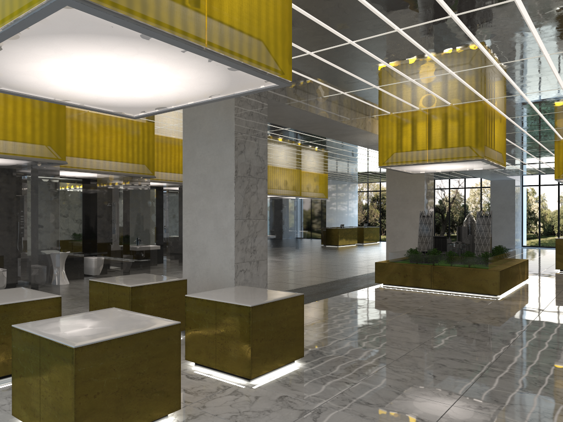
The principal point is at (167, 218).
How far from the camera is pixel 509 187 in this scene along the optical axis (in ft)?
120

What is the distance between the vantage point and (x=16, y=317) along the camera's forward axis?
696 cm

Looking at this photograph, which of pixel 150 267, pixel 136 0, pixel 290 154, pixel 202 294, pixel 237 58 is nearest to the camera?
pixel 136 0

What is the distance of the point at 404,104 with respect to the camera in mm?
14474

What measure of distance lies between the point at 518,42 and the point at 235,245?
695 centimetres

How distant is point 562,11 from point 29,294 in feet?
33.1

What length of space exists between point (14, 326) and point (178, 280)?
4493 mm

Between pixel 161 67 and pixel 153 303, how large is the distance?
193 inches

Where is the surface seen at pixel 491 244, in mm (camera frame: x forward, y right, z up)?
(16291, 11237, -926)

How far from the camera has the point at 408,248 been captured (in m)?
20.9

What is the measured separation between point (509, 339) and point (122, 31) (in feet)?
31.8

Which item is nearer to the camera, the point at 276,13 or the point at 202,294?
the point at 276,13

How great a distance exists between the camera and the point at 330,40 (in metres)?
9.22

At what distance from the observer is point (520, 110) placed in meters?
15.2

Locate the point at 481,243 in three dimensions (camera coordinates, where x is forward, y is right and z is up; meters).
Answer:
(16.36, 10.94, -0.87)

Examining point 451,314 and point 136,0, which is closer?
point 136,0

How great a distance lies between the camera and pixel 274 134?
64.8ft

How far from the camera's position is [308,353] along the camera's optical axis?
8318 mm

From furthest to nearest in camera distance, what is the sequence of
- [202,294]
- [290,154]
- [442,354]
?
[290,154] → [442,354] → [202,294]

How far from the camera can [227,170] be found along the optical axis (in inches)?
426

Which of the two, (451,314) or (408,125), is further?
(408,125)

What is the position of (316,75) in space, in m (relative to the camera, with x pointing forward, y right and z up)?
(11.52, 3.68, 3.50)

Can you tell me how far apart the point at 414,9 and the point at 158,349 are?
6994 millimetres
